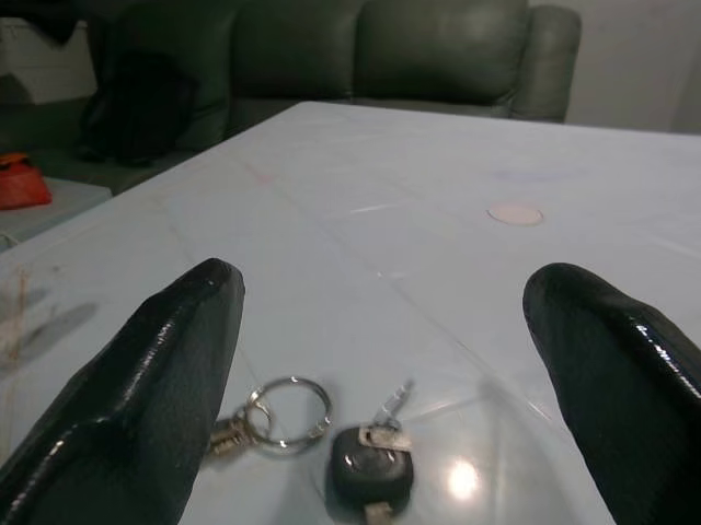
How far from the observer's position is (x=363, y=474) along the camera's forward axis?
6.77 inches

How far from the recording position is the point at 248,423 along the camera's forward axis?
20.2 cm

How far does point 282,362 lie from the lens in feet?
0.77

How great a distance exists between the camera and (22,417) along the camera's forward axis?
0.20 meters

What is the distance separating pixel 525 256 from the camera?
1.112 ft

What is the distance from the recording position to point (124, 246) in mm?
344

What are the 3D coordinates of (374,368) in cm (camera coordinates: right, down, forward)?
(1.3, 5.7, 23.2)

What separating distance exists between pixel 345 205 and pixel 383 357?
0.21 metres

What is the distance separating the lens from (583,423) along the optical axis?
8.1 centimetres

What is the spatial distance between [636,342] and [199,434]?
0.233 feet

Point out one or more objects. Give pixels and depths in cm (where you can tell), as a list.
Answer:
- ring (287, 415)
- black fob (369, 469): 17.4 cm

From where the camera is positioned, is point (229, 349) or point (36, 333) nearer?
point (229, 349)

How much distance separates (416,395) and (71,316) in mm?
209

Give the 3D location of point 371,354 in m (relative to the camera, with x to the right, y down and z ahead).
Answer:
(0.012, 0.052, 0.242)

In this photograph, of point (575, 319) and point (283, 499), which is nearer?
point (575, 319)

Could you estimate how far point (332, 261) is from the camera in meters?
0.33

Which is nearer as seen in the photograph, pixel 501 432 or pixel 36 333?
pixel 501 432

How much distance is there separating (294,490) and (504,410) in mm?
102
